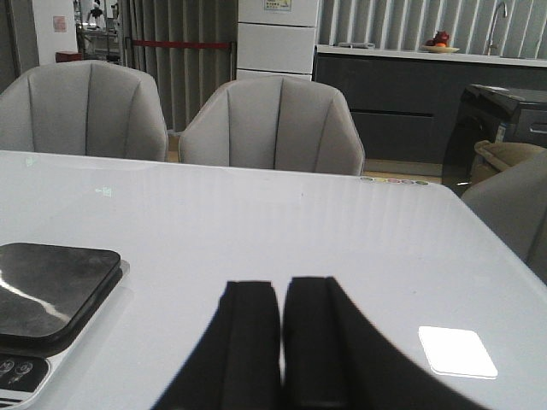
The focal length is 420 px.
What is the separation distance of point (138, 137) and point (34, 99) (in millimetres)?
306

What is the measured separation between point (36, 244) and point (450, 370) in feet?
1.435

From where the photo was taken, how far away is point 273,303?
11.1cm

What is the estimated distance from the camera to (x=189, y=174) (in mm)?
832

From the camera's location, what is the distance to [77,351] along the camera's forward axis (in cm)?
36.8

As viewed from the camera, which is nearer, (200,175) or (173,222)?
(173,222)

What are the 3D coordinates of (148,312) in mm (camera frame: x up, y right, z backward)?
(-118, -124, -426)

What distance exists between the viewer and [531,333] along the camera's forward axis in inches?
17.10

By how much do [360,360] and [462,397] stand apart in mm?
18

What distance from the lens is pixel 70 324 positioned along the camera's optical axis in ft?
1.143

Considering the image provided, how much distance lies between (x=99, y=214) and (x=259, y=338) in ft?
1.965

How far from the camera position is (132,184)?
2.504 feet

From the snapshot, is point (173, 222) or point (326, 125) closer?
point (173, 222)

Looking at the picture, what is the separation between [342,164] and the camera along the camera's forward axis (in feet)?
3.476

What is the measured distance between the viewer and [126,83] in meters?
1.154

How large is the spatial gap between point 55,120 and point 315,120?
0.711 m

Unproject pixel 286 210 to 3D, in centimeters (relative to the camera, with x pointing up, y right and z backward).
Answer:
(-2.6, 2.6, -69.5)

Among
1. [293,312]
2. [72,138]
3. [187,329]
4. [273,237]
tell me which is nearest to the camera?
[293,312]

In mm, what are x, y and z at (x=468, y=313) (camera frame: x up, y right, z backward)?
(-128, 215, -461)

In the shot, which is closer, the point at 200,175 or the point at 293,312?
the point at 293,312

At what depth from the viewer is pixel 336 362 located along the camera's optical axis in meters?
0.088

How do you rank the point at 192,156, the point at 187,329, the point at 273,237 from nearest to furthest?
the point at 187,329 < the point at 273,237 < the point at 192,156

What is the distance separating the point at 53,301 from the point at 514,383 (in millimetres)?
409
